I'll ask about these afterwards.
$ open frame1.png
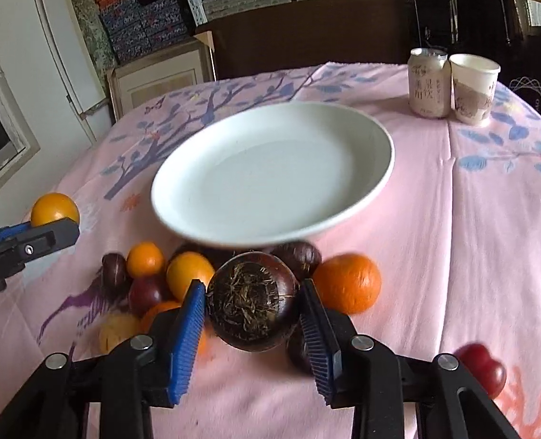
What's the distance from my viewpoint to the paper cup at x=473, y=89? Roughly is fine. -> 28 cm
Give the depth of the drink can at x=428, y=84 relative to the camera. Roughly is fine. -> 32 cm
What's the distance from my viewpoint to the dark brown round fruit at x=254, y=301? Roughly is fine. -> 11 cm
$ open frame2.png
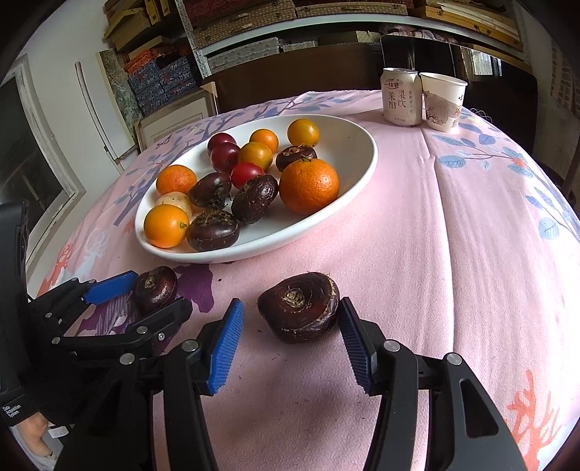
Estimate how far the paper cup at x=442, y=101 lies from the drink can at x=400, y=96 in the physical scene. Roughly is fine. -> 6 cm
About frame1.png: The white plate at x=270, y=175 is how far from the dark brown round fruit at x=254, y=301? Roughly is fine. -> 23 cm
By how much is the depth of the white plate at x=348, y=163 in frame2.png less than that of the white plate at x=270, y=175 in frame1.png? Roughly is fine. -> 12 cm
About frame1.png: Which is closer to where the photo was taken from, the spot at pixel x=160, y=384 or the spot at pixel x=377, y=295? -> The spot at pixel x=160, y=384
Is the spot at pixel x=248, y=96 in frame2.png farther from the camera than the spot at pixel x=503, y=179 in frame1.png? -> Yes
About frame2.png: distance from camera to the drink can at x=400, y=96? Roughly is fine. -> 23 cm
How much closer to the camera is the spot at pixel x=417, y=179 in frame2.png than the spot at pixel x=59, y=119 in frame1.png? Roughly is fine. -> 93 cm
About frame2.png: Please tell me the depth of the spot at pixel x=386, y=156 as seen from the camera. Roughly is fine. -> 22 cm
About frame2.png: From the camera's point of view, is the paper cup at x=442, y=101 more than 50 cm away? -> No
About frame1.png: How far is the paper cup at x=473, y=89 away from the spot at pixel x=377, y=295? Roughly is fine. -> 30 cm
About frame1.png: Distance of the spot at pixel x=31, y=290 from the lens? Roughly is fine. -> 27 cm
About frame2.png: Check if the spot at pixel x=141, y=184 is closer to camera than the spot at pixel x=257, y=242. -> No
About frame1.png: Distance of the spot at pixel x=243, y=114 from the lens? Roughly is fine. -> 39 cm
